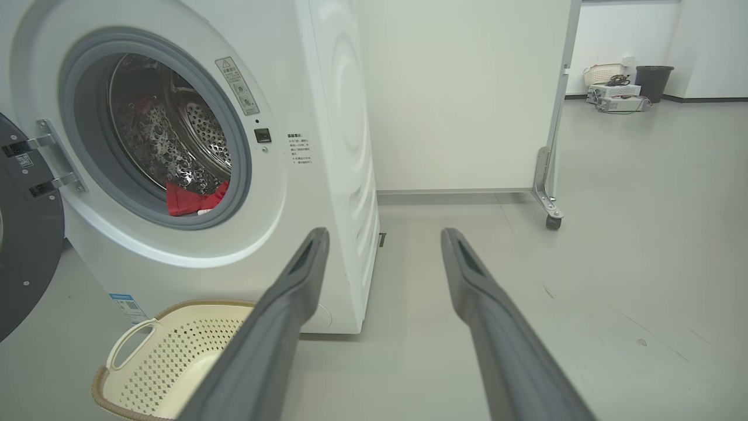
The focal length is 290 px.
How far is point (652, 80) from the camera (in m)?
2.095
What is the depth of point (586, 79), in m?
2.432
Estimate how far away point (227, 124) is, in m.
0.415
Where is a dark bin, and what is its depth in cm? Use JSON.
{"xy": [654, 82], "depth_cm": 209.5}
